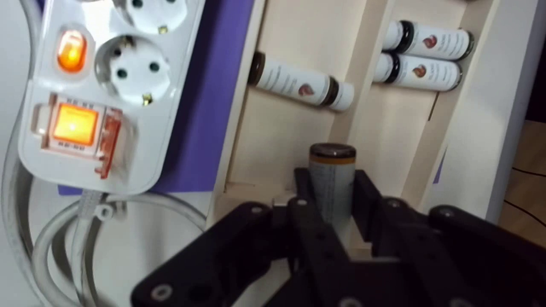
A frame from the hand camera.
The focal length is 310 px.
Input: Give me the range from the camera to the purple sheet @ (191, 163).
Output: Its depth is about 23.9 cm.
